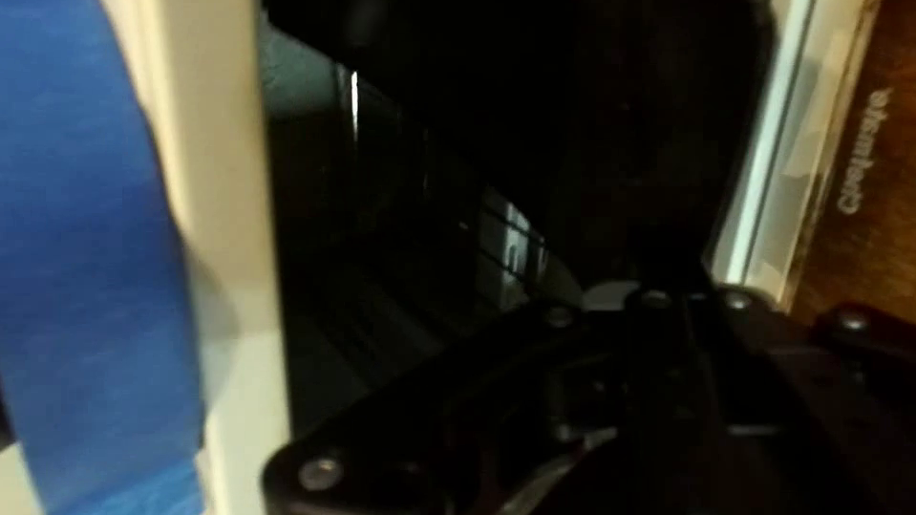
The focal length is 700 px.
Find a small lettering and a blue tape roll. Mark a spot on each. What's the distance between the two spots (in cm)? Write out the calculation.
Small lettering: at (862, 156), depth ≈ 20.2 cm
Blue tape roll: at (91, 232), depth ≈ 10.4 cm
Difference across the image ≈ 16.2 cm
Depth difference = 20.2 − 10.4 = 9.8 cm
Total distance = √(difference across the image² + depth difference²) = √(16.2² + 9.8²) = 18.9 cm
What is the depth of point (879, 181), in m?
0.224
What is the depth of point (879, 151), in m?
0.222
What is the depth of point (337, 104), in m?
0.376
